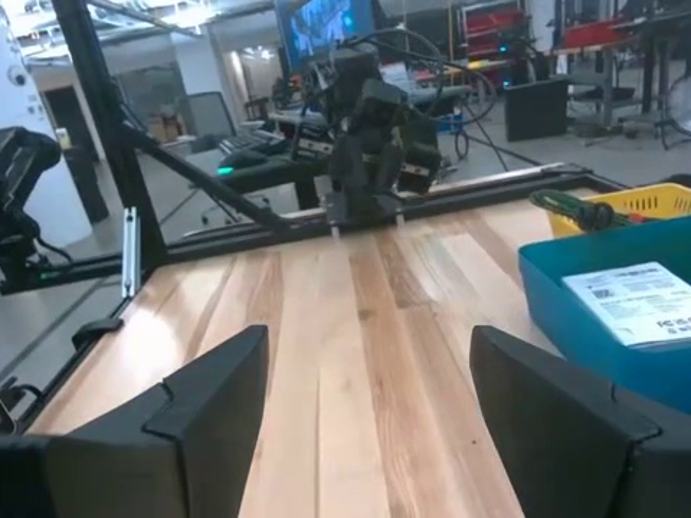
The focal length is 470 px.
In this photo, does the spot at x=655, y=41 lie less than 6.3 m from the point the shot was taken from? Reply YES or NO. YES
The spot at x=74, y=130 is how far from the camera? Depth: 3469 mm.
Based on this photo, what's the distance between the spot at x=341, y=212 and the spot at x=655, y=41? They're about 4225 mm apart.
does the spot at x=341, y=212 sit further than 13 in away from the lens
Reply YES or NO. YES
